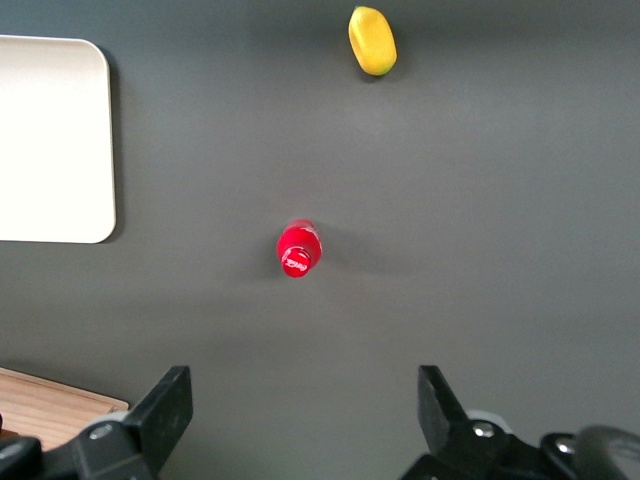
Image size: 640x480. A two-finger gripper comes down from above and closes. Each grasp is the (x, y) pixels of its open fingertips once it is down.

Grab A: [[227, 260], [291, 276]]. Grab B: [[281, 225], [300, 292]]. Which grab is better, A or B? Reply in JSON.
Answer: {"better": "B", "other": "finger_hits_object"}

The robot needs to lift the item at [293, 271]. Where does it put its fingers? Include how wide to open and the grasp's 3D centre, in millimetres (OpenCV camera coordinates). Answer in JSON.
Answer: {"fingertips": [[274, 245], [321, 259]], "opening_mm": 53, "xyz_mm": [-29, 13, 416]}

